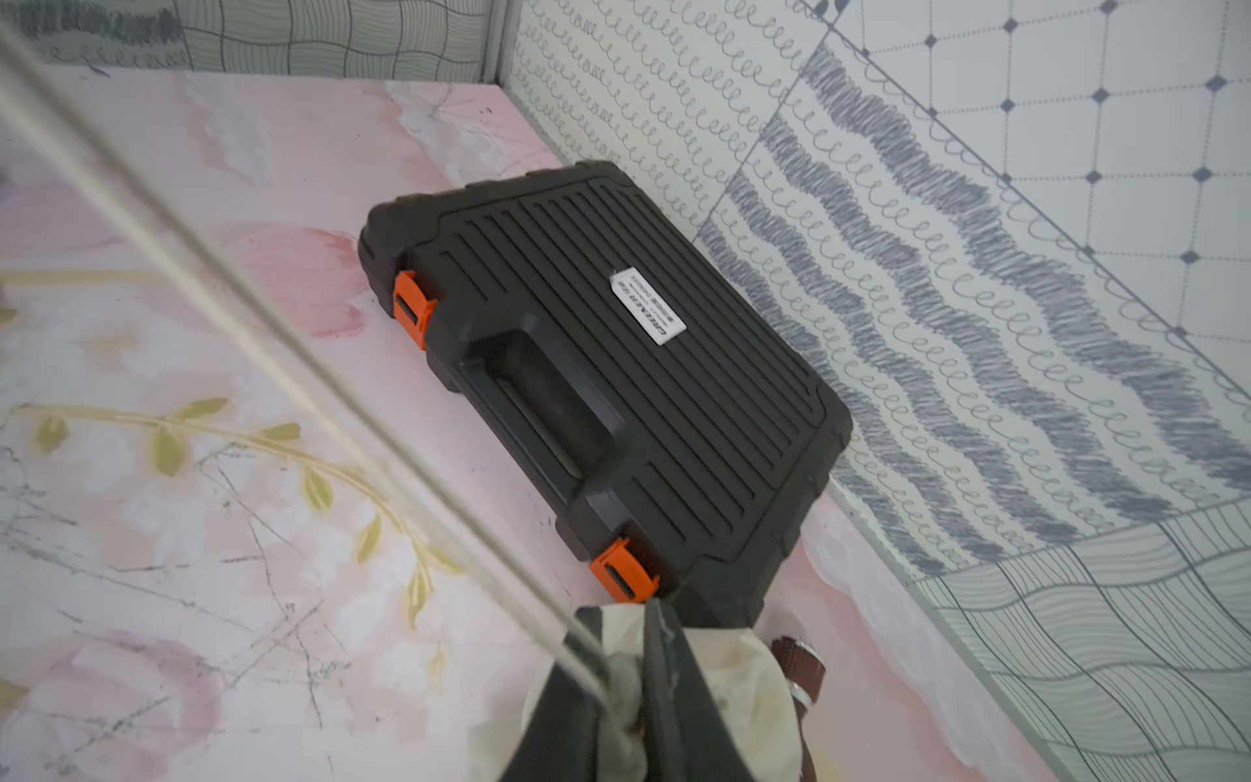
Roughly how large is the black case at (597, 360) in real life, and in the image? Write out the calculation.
True size ≈ 35.3 cm
Edge pixels: (438, 194), (785, 557)
Size in the image = √((785 - 438)² + (557 - 194)²) = 502 px
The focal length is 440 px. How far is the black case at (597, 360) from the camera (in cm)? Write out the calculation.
Distance from the camera = focal length × true size / size in the image = 440 × 35.3 / 502 = 30.9 cm
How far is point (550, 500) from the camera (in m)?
0.286
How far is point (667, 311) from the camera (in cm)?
37.6
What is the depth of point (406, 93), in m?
0.518
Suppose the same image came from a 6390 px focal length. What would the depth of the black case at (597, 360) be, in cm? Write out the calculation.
Distance from the camera = focal length × true size / size in the image = 6390 × 35.3 / 502 = 449.3 cm
